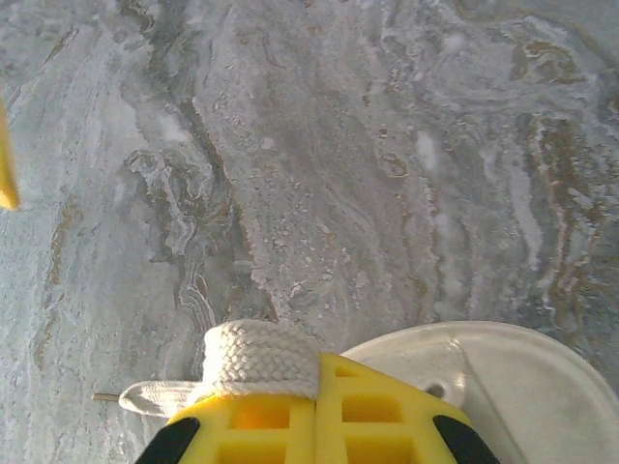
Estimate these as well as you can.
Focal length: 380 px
Depth-wise, the spot at pixel column 118, row 157 or the spot at pixel column 10, row 350: which comes first?
the spot at pixel column 10, row 350
What distance is the spot at pixel column 58, row 14 from the camera at (cm)? A rough figure will do.
Approximately 40 cm.
Which object, the spot at pixel column 254, row 34 or the spot at pixel column 565, row 147, has more distance to the camera?
The spot at pixel column 254, row 34 is farther.
The spot at pixel column 137, row 67: less than 20 cm from camera? (Y/N)
N
Where along the depth axis is the spot at pixel column 279, row 36, counting from the camera (cm)? A rough figure will do.
Estimated at 33 cm.
How far is the spot at pixel column 137, row 67 to the spot at pixel column 565, row 147 (cm)? A rough figure will do.
Around 35 cm.
